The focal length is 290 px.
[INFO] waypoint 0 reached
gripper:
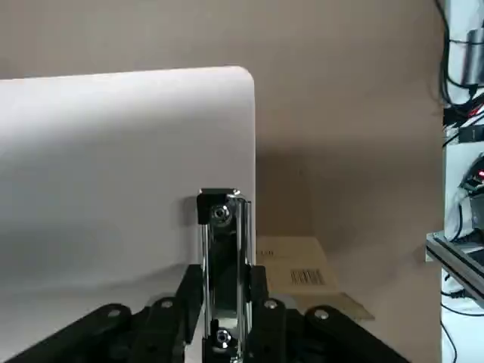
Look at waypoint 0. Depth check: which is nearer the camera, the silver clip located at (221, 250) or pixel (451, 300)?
the silver clip located at (221, 250)
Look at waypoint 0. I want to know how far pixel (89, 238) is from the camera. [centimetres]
~15.8 centimeters
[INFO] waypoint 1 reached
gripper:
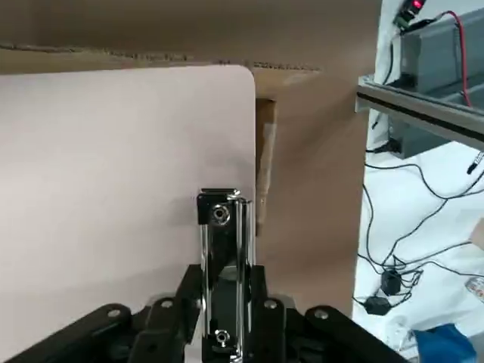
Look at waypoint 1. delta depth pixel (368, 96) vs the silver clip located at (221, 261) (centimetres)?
~44.7 centimeters
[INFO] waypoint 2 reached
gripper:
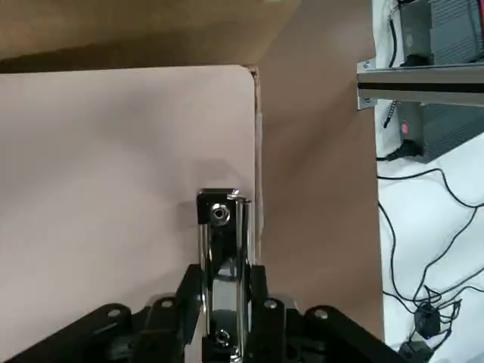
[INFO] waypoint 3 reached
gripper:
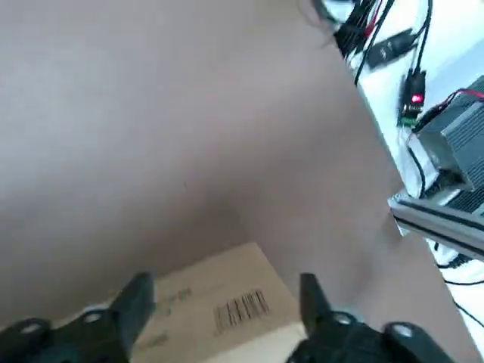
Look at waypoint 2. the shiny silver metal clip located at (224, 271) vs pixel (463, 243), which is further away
pixel (463, 243)
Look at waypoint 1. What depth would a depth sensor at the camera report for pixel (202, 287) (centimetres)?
~14.6 centimeters
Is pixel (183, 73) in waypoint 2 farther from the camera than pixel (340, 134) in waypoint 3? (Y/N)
N
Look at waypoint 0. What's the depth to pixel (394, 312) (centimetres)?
~73.0 centimeters
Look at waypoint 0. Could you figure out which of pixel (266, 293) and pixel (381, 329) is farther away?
pixel (381, 329)
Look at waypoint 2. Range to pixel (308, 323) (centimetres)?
~10.2 centimeters
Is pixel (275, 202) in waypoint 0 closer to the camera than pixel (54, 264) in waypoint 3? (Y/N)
N
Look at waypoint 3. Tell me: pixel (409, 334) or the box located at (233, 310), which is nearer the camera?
pixel (409, 334)
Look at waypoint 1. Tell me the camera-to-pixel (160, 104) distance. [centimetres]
~15.1 centimeters
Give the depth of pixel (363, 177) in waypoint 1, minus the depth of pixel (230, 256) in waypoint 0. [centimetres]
59.8 centimeters
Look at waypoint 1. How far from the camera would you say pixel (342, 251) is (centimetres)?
~84.9 centimeters
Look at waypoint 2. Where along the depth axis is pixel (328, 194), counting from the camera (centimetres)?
~53.6 centimeters
